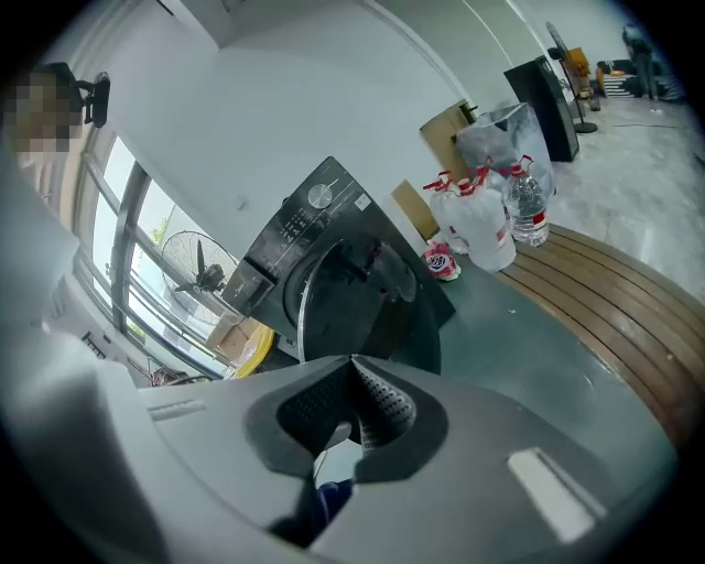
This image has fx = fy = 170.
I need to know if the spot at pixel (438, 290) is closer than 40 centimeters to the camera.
no
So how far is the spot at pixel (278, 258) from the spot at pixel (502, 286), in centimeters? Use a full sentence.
Between the spot at pixel (278, 258) and the spot at pixel (502, 286), the distance is 98.8 centimeters.
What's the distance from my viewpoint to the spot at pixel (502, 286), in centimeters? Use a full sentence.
The spot at pixel (502, 286) is at a depth of 65.5 centimeters.
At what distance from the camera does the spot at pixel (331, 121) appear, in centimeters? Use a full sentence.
The spot at pixel (331, 121) appears at a camera distance of 89.5 centimeters.
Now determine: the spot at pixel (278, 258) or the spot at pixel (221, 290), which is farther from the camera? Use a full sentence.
Looking at the spot at pixel (278, 258) and the spot at pixel (221, 290), the one further back is the spot at pixel (221, 290).
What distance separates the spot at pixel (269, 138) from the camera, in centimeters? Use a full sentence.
From the viewpoint of this photo, the spot at pixel (269, 138) is 87.8 centimeters away.
